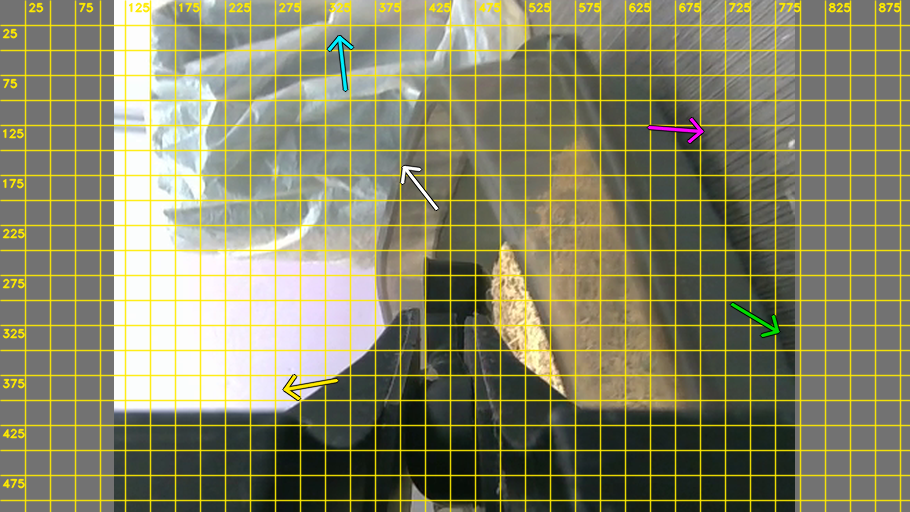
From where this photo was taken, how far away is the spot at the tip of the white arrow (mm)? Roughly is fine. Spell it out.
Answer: three hundred twenty-five millimetres
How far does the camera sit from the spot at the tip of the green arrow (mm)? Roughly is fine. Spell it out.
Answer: two hundred seven millimetres
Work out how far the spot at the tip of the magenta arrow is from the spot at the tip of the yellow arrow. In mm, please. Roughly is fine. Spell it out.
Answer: seven hundred sixty-one millimetres
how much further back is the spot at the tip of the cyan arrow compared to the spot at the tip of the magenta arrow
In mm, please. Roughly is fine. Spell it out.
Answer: one hundred sixty-five millimetres
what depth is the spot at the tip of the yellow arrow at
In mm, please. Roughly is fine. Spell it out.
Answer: eight hundred fifty millimetres
